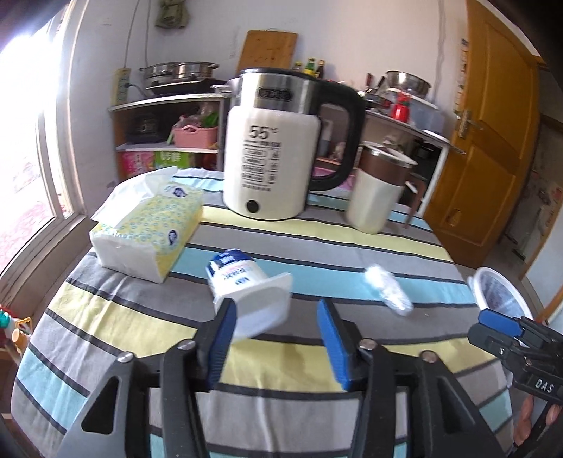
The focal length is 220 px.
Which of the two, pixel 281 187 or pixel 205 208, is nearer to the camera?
pixel 281 187

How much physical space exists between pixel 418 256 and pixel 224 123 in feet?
2.885

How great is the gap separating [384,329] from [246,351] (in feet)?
0.463

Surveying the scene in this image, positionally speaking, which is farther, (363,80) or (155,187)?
(363,80)

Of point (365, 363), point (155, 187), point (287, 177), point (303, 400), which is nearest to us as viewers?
point (365, 363)

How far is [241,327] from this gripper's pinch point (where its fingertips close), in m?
0.054

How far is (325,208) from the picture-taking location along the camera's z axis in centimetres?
38.3

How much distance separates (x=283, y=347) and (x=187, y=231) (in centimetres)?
16.7

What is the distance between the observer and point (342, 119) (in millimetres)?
1106

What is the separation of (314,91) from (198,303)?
0.967ft

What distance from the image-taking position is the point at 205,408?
0.391 ft

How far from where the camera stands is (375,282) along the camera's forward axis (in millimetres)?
222

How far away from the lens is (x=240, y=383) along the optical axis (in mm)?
141

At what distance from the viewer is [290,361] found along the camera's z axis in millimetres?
162

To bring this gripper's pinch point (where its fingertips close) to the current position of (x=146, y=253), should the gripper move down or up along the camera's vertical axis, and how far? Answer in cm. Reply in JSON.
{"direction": "up", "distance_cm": 2.8}

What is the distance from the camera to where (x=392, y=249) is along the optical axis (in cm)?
31.2

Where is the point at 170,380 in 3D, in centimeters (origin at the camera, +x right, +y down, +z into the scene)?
(-3.6, 4.4, 5.4)

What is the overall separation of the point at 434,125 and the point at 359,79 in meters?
0.588

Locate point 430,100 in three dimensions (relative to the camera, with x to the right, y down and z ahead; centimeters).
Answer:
(97.8, -94.5, 89.4)

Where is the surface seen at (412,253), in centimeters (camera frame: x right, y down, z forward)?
(22.2, 1.1, 31.2)

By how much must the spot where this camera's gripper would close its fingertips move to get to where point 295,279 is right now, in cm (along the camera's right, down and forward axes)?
(1.8, 0.2, 10.7)

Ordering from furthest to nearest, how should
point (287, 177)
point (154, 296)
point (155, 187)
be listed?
point (287, 177)
point (155, 187)
point (154, 296)

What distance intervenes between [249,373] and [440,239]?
146.1 centimetres

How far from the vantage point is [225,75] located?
0.988m

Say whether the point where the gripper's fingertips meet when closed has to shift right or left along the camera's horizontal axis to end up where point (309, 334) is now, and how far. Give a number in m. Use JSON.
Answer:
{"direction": "right", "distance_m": 0.028}

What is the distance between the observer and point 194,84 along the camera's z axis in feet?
2.328

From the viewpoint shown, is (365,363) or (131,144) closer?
(365,363)
